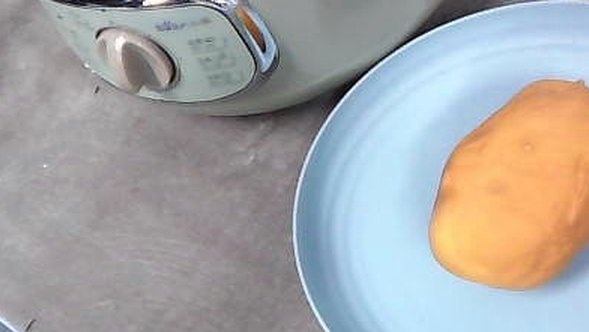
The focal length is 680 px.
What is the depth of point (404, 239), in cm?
32.0
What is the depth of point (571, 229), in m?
0.25
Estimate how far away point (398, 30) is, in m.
0.33
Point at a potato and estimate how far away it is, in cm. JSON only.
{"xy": [532, 182], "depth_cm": 25.3}
